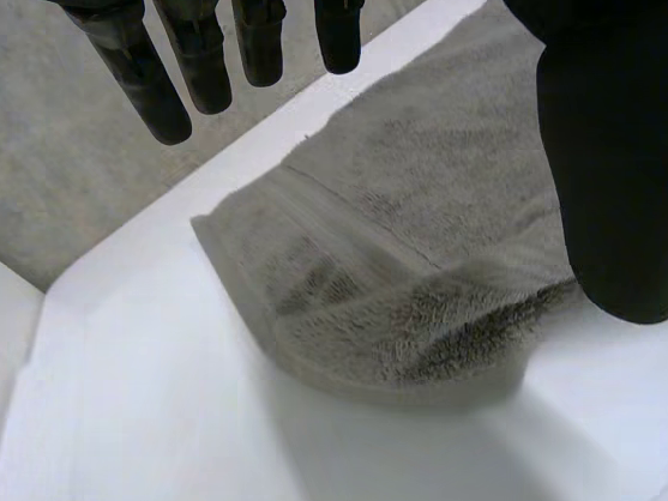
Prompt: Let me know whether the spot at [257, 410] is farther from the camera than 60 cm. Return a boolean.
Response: False

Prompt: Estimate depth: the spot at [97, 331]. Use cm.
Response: Roughly 42.2 cm from the viewpoint.

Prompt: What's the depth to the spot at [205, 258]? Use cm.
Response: Close to 41.9 cm.

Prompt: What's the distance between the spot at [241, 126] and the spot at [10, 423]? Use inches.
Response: Close to 15.1 in.

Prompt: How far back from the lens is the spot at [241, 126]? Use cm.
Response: I'd estimate 58.6 cm.

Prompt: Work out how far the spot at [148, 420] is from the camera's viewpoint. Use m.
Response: I'd say 0.309 m.

